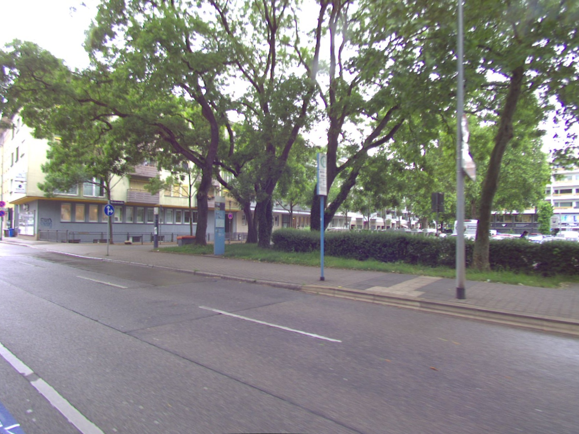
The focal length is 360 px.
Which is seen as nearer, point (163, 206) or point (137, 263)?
point (137, 263)

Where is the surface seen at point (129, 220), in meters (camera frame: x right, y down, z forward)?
(-17.54, 0.35, 38.58)

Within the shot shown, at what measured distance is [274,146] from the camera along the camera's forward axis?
17.1 metres

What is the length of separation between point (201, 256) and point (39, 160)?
2333 centimetres

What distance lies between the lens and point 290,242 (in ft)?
57.0

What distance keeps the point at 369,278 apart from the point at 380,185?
11.9 meters

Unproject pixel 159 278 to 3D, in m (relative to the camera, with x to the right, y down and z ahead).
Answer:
(-3.91, 1.81, 10.68)

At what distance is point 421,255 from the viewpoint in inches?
569

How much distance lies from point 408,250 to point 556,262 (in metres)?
4.52

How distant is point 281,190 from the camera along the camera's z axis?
2774cm

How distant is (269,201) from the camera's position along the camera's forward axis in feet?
68.4

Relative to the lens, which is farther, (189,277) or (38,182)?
(38,182)

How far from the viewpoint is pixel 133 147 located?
24.3 metres

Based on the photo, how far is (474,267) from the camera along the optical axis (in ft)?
41.9

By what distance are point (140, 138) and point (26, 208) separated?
78.9ft

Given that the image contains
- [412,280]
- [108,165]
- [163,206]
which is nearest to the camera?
[412,280]

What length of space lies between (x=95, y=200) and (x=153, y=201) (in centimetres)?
621

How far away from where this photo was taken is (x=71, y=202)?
1320 inches

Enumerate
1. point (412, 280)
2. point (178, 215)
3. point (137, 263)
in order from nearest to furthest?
point (412, 280), point (137, 263), point (178, 215)

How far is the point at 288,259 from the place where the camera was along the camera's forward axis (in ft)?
46.7

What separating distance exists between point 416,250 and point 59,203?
32.3 meters

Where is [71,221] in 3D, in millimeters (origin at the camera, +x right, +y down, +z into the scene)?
(-21074, 435, 33662)

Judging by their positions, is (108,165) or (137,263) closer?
(137,263)
